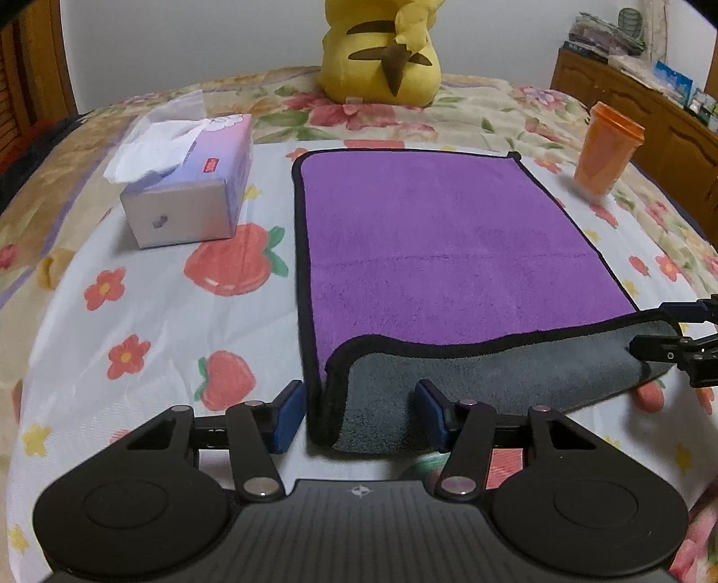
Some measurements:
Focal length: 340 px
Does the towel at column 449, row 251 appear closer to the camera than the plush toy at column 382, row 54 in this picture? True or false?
True
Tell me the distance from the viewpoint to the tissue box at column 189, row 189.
21.1 cm
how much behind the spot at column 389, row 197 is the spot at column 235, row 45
77.6 cm
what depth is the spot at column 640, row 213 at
42.0 cm
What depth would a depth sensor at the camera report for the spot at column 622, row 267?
28.8 cm
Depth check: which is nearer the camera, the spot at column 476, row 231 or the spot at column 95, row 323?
The spot at column 95, row 323
